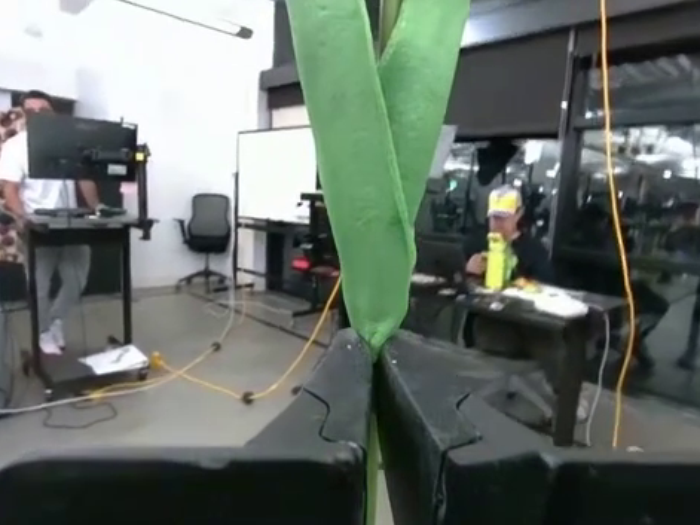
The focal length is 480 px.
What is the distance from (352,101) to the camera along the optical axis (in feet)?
0.32

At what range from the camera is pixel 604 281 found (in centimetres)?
314.3

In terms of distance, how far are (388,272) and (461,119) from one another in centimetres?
364.9

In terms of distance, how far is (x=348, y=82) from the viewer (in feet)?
0.32

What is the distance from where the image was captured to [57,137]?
2245mm

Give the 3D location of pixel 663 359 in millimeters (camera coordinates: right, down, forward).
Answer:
(1938, 599, 3032)

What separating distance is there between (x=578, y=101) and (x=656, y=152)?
55.2cm

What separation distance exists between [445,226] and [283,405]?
1893 millimetres

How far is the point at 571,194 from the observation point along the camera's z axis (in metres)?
3.20

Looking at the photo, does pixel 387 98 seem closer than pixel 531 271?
Yes

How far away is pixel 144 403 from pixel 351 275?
272.1 centimetres

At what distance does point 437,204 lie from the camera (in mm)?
3745

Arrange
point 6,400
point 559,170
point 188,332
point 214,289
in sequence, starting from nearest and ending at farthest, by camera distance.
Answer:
point 6,400 → point 559,170 → point 188,332 → point 214,289

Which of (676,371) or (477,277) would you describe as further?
(676,371)

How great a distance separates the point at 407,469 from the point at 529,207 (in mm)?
3530

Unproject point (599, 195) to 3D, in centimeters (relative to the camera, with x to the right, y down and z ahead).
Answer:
(159.5, -42.9, 313.7)

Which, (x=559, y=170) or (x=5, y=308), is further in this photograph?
(x=559, y=170)

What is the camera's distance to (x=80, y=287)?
2.81 metres

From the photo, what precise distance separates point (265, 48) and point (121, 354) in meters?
3.40

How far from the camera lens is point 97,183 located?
98.75 inches

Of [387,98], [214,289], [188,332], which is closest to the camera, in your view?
[387,98]

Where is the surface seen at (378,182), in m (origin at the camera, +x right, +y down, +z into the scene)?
(0.006, -0.016, 0.098)

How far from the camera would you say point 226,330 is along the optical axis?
3703mm
